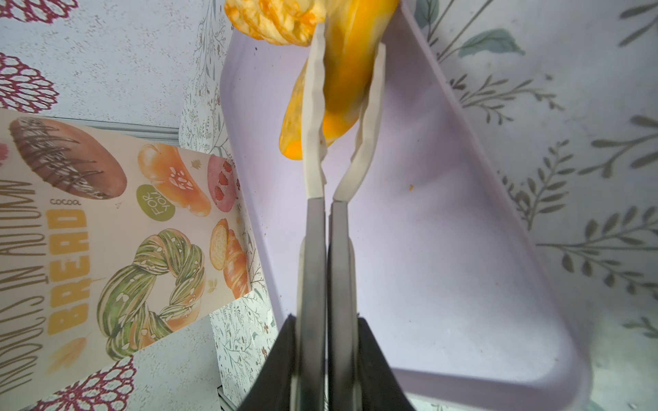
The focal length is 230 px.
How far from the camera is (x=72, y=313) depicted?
0.518 ft

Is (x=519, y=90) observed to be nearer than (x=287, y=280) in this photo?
Yes

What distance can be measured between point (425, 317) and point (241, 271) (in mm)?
282

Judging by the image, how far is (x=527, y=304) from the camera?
0.343ft

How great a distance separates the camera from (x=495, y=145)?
110 mm

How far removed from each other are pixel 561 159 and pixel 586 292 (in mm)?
51

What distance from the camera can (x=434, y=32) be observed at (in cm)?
12.6

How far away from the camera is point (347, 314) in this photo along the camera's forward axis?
0.237ft

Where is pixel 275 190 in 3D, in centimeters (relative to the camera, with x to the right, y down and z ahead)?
(-6.1, -1.0, 27.2)

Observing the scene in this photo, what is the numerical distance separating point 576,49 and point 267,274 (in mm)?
308

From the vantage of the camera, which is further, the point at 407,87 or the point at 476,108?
the point at 407,87

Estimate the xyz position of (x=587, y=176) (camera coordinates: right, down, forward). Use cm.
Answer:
(10.1, -0.8, 8.9)

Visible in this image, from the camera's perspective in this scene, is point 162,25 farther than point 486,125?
Yes

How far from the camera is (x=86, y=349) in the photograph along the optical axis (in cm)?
16.9

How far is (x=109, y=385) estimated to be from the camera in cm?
52.8

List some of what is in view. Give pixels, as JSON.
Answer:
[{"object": "loaf", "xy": [350, 71]}]

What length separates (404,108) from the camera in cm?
14.0
